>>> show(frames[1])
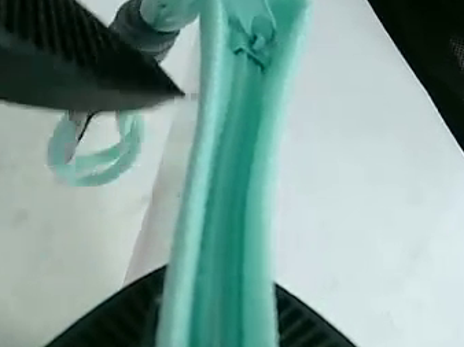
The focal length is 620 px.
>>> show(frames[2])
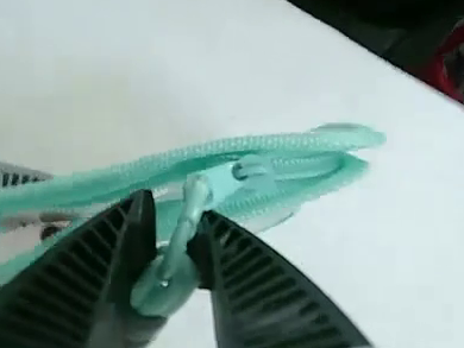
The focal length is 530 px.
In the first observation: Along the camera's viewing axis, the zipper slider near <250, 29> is 0.138 m out.
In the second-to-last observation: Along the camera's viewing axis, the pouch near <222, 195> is 0.122 m out.
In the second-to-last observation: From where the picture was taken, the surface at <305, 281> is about 0.363 m away.
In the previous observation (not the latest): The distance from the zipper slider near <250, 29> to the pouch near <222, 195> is 0.040 m.
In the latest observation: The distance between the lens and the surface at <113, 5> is 0.427 m.
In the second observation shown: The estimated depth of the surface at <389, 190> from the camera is 0.435 m.
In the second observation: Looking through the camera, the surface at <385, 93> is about 0.473 m away.
